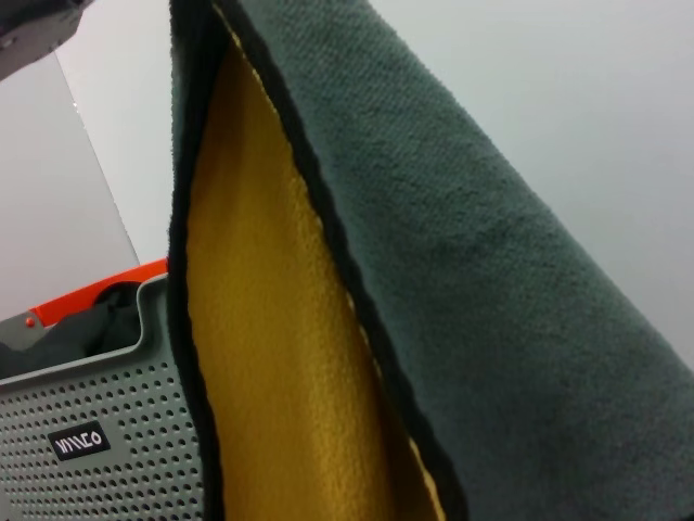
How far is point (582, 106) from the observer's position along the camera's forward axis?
0.46m

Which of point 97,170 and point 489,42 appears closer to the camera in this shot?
point 489,42

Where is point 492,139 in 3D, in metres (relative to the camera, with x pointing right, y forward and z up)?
(0.108, 0.511, 0.096)

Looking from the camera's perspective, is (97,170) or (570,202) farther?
(97,170)

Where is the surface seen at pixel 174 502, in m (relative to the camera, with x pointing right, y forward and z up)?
(-0.122, 0.448, -0.162)

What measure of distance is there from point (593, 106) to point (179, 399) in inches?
13.44

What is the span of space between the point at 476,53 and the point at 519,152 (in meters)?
0.08

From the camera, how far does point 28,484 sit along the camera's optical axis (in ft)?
1.70

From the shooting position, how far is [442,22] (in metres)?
0.51

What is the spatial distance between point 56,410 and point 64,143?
1.495ft

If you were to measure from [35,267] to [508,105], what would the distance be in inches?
22.59

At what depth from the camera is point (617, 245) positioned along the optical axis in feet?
1.57

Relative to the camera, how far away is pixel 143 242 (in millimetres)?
850

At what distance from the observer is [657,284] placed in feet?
1.54

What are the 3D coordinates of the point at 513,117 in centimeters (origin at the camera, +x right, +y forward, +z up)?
(12.0, 49.6, 10.9)

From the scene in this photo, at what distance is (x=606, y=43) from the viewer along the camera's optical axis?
44.1 cm

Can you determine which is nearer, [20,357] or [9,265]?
[20,357]

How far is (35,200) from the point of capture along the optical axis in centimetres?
78.4

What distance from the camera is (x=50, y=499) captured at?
0.51 m

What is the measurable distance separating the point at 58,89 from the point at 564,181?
2.111 ft

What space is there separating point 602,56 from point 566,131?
0.06 metres
